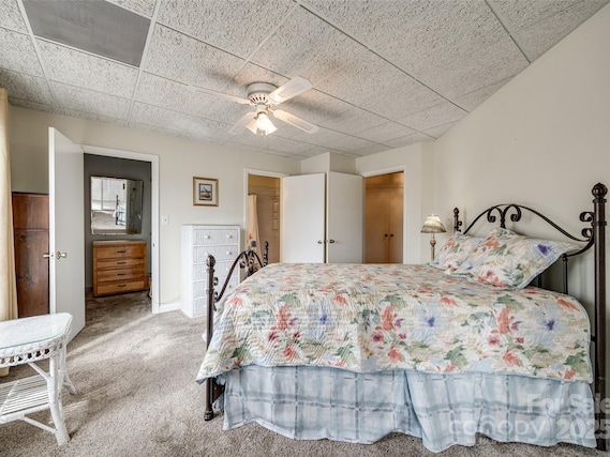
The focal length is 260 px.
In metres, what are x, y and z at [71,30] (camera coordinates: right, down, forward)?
(-1.42, -1.20, 1.53)

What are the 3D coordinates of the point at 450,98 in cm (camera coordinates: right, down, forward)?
(134, -120, 247)

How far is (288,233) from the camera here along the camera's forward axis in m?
4.41

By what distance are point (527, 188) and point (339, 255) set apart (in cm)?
252

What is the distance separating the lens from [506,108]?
2233 mm

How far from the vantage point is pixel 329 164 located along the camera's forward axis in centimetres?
420

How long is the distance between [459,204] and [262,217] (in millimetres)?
3920

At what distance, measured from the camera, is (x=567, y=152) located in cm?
170

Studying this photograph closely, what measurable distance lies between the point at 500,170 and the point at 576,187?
2.36 ft

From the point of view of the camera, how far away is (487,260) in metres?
1.80

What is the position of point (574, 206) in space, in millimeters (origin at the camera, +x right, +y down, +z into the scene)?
(1646, -138, 1675)

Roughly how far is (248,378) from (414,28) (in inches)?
89.3

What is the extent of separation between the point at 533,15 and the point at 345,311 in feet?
6.46

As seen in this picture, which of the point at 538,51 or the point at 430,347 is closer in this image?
the point at 430,347

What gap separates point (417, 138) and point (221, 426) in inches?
145

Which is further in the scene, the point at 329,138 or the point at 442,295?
the point at 329,138

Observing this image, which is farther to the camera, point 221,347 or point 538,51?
point 538,51

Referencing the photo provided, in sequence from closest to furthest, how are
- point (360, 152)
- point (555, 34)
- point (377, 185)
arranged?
point (555, 34)
point (360, 152)
point (377, 185)

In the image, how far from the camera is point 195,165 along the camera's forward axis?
3.66 m

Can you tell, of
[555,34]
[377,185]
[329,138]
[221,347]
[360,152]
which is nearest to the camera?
[221,347]

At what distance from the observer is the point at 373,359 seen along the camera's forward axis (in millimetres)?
1399

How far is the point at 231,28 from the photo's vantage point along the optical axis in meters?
1.54

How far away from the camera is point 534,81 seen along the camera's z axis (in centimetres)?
195
